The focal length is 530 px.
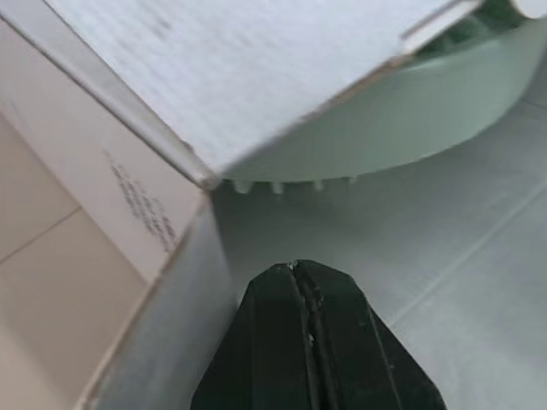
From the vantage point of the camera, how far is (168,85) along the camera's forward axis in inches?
2.75

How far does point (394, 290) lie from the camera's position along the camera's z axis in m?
0.152

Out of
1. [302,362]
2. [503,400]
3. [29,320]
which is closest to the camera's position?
[302,362]

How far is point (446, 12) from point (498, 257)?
104mm

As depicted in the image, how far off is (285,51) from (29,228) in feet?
0.494

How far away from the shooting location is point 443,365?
134mm

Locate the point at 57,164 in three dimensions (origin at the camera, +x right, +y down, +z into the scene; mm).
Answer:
(-74, -14, 181)

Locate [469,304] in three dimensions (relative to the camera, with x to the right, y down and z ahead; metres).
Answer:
(0.056, 0.028, 0.147)

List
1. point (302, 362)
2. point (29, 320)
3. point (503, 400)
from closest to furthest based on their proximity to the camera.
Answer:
point (302, 362) → point (503, 400) → point (29, 320)

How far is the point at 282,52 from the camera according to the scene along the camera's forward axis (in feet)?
0.228

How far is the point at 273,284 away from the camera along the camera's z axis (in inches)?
2.96

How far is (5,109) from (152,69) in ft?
0.563

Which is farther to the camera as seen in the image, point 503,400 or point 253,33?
point 503,400

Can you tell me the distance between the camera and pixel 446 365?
134mm

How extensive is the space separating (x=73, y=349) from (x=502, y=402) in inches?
4.70

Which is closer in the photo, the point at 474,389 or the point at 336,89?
the point at 336,89

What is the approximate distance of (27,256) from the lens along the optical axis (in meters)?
0.178

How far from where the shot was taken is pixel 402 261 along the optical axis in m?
0.159

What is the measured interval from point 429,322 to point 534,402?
3.2 cm

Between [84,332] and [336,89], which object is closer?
[336,89]

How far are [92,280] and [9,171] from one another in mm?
74

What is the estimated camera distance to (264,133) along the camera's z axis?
65 millimetres

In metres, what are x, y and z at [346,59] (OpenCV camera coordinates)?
(0.009, -0.019, 0.068)
